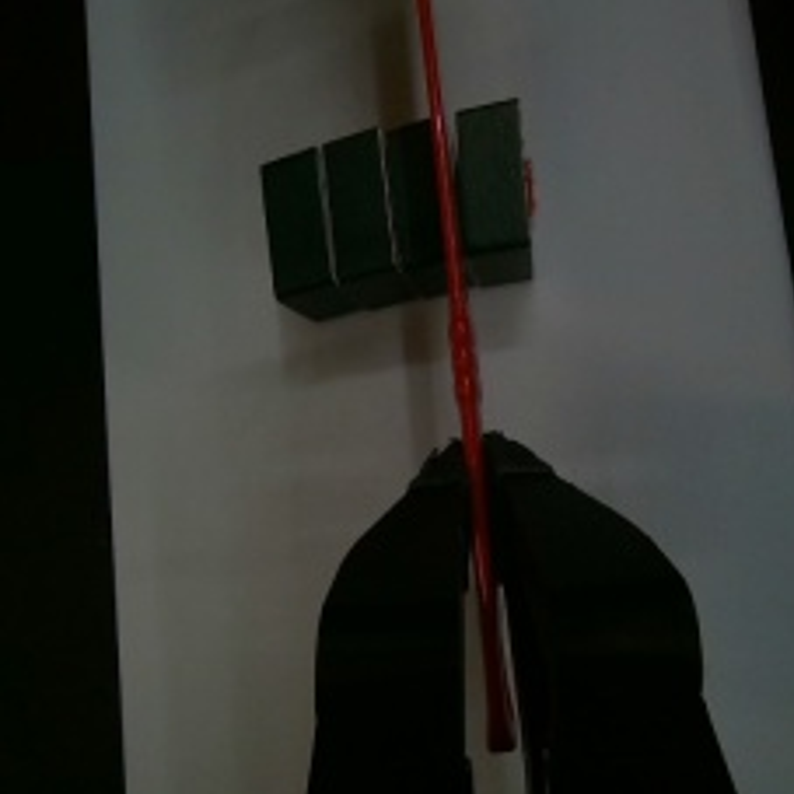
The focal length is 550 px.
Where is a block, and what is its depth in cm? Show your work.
Position in the image: (295, 197)
Endpoints: (270, 245), (328, 231)
Apparent size = √((328 - 270)² + (245 - 231)²) = 60 px
True size ≈ 2.0 cm
Depth = focal length · true size / apparent size = 550 · 2.0 / 60 = 18.3 cm
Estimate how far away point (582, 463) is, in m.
0.195
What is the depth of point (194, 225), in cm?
23.3
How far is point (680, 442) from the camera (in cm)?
19.1
